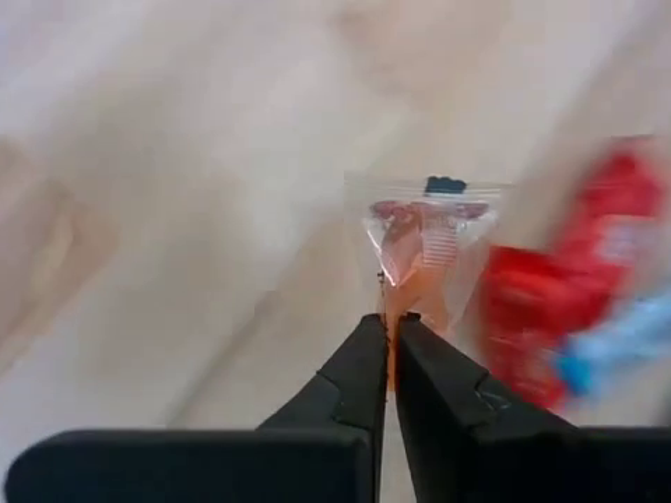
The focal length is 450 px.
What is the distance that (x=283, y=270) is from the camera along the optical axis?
0.492 ft

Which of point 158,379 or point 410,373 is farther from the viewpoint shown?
point 158,379

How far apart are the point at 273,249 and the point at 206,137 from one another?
4.0 cm

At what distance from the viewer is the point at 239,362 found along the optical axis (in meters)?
0.148

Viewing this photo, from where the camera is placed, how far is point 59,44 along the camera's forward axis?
5.05 inches

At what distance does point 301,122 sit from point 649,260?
0.163 metres

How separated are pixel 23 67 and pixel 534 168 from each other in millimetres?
172

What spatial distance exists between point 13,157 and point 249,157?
0.065 meters

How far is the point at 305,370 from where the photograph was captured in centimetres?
15.4

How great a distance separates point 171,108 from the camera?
137mm

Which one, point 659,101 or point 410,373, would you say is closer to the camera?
point 410,373

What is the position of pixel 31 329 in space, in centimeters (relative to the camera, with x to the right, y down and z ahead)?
(-8.7, 2.2, 13.1)

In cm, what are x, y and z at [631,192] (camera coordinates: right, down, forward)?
(11.3, -2.3, 16.9)

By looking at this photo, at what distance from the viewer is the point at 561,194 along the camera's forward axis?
0.588 feet

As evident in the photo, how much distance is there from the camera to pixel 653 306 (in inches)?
7.11

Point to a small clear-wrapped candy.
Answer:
(425, 241)

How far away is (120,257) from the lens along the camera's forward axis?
0.136 m

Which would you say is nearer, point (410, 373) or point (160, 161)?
point (410, 373)
